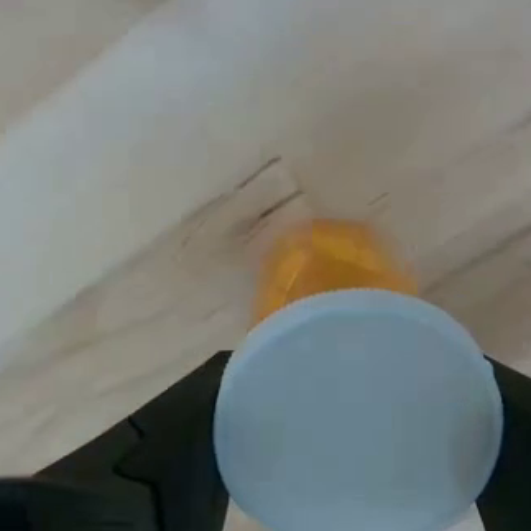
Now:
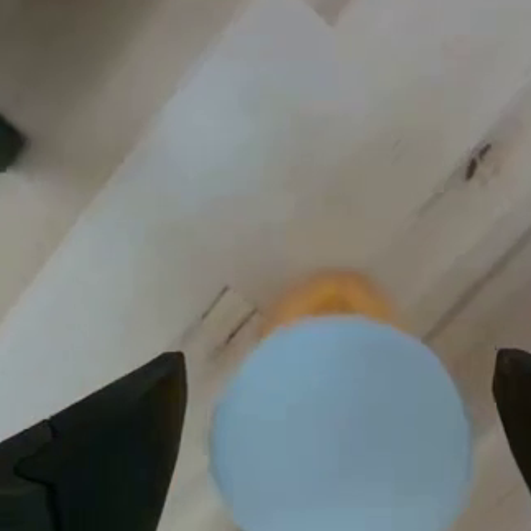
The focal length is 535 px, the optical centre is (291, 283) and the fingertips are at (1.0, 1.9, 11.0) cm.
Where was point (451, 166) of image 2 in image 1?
out of view
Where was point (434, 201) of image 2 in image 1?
[524, 124]
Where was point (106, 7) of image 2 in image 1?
out of view
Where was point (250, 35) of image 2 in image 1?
out of view
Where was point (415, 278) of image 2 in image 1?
[472, 205]
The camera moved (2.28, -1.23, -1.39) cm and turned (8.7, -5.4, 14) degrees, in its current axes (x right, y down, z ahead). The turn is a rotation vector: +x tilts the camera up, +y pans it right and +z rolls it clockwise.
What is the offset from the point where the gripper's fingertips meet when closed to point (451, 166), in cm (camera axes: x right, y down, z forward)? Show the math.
Same point in image 1: out of view, so can't triangulate
Estimated depth: about 14.9 cm
Right of the camera = (x - centre x) * depth / focal length = (451 - 291) * 14.9 / 535 = 4.5 cm
Down from the camera = (y - centre y) * depth / focal length = (166 - 283) * 14.9 / 535 = -3.3 cm
From the fingertips = (right, down, depth) - fingertips = (4.5, -3.3, 14.9) - (1.0, 1.9, 11.0) = (3.5, -5.2, 3.9) cm
Between the fingers? no
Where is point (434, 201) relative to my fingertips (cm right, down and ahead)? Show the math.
Same point in image 1: (524, 124)
Lens distortion: small
Without the rotation = (524, 124) rotated by (-8.7, 5.4, -14) degrees = (539, 147)
Parallax in x = 539 - 434 = 105 px
Pixels from centre = 539 - 291 = 248 px
Depth = (focal length * move right - pixels from centre * move ahead) / parallax = (535 * 2.28 - 248 * (-1.39)) / 105 = (1219.8 - (-344.72)) / 105 = 1564.52 / 105 = 14.9 cm
Right of the camera = (x - centre x) * depth / focal length = (434 - 291) * 14.9 / 535 = 4.0 cm
Down from the camera = (y - centre y) * depth / focal length = (201 - 283) * 14.9 / 535 = -2.3 cm
From the fingertips = (right, down, depth) - fingertips = (4.0, -2.3, 14.9) - (1.0, 1.9, 11.0) = (3.0, -4.2, 3.9) cm
Between the fingers? no
